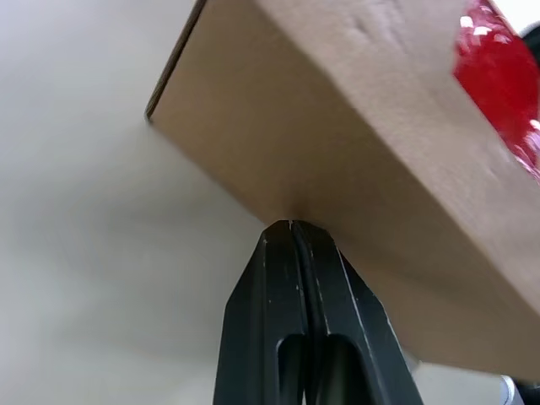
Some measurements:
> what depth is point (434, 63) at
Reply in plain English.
2.9 inches.
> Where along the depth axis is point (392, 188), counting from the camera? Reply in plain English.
Depth: 2.7 inches.
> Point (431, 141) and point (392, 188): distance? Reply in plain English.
0.5 inches or so.
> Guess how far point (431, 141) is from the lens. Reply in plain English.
Around 2.6 inches.
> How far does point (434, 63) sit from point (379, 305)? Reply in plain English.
2.2 inches or so.
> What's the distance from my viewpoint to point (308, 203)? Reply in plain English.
Close to 3.4 inches.
